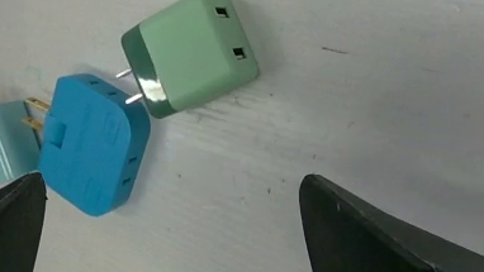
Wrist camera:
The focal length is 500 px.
[request] Direction check: does moving the green charger to the blue plug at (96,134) mean going left or right in the image?
[reply] left
[request] To reach the green charger, which vertical direction in the picture must the blue plug travel?
[reply] up
[request] Quick one: the green charger wider than 7 centimeters?
[reply] No
